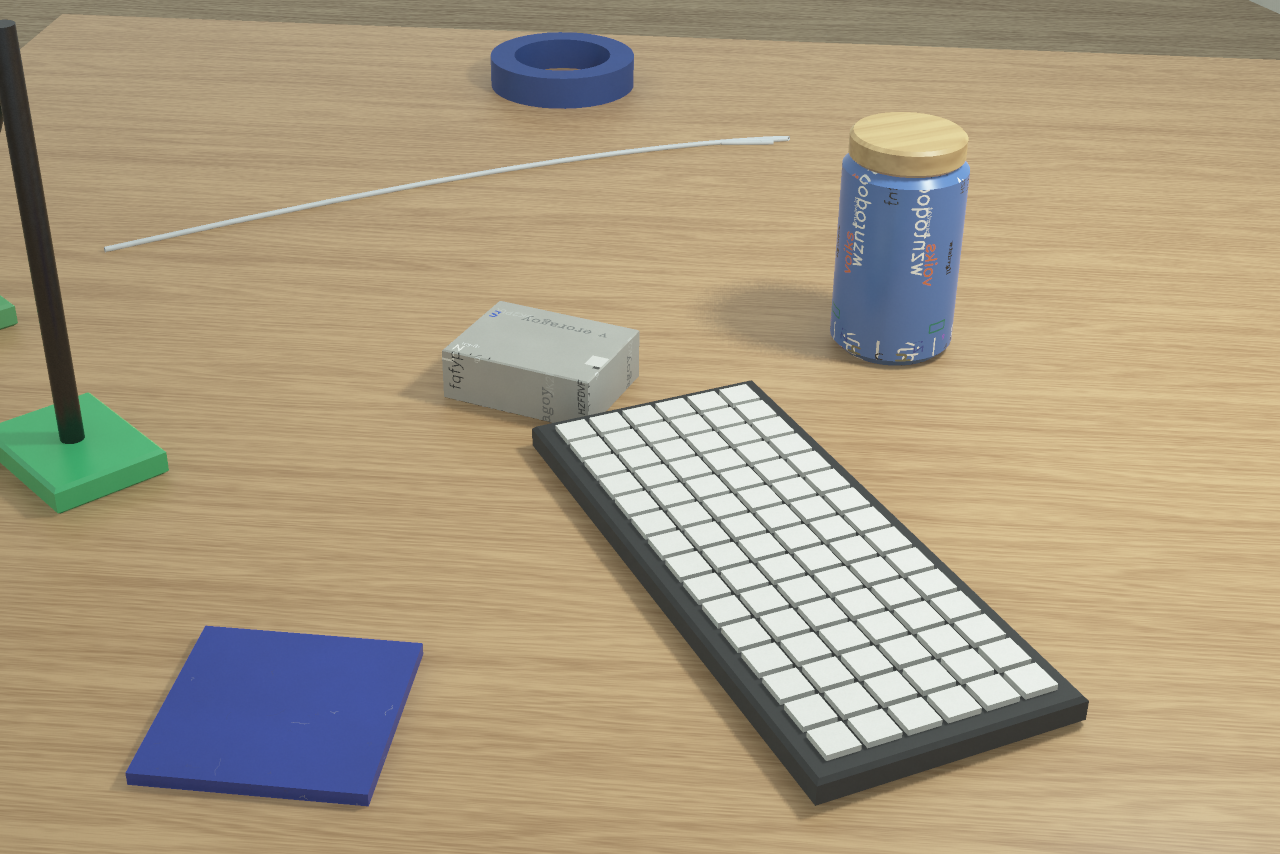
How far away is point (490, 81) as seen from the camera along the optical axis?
1.429m

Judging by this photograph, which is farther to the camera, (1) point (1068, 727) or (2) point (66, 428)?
(2) point (66, 428)

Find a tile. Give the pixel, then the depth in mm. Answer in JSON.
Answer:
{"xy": [279, 716], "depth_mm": 739}

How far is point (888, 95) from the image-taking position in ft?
4.633

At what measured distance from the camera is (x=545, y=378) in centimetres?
94.9

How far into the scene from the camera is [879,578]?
0.810 m

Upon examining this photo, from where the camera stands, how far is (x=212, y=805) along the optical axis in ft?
2.300

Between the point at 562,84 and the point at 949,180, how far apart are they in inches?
18.78

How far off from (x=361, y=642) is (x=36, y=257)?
0.829 feet

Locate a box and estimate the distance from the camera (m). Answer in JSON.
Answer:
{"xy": [540, 363], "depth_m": 0.956}

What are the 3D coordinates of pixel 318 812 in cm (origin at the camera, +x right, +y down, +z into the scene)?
(-12.6, 15.1, 69.8)

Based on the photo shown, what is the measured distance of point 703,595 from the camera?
79.7cm

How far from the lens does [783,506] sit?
86.1 centimetres

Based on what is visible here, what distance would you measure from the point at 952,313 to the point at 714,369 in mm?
140

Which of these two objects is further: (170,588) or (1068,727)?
(170,588)

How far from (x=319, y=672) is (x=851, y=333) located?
39.5 centimetres

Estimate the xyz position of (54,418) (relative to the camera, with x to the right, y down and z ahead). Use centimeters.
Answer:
(-30.5, -0.4, 93.0)

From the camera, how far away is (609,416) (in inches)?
36.79

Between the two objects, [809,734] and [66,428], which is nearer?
[809,734]
